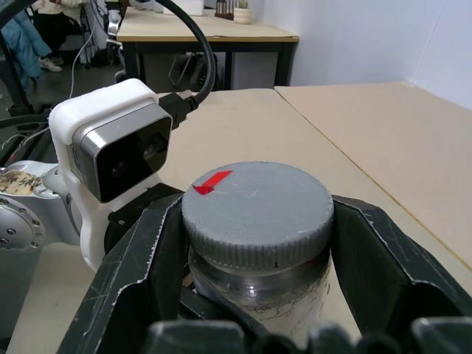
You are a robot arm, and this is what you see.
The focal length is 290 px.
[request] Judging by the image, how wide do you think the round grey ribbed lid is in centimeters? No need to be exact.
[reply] 4 cm.
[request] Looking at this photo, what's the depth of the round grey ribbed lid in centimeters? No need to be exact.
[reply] 8 cm.
